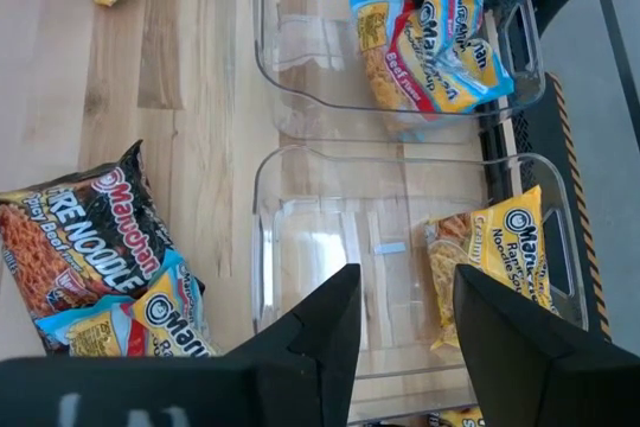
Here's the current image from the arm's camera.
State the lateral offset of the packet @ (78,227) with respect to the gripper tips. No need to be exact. Left by 23 centimeters
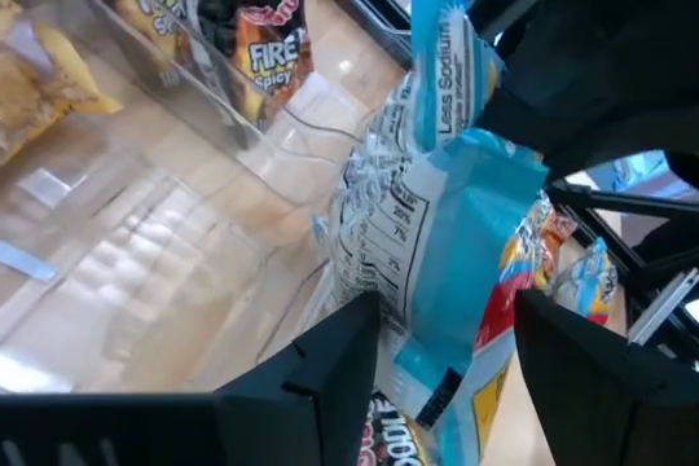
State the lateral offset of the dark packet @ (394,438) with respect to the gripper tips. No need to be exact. Left by 2 centimeters
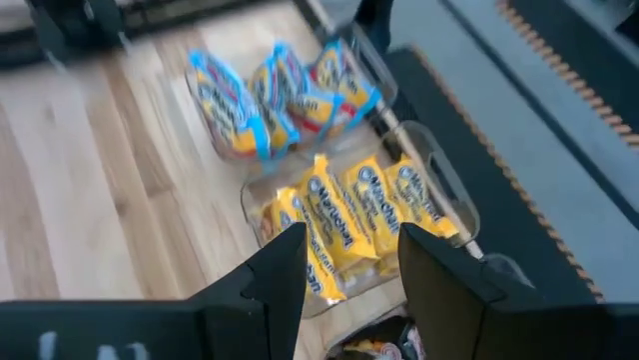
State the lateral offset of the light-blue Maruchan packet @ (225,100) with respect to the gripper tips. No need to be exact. Left by 13 centimeters
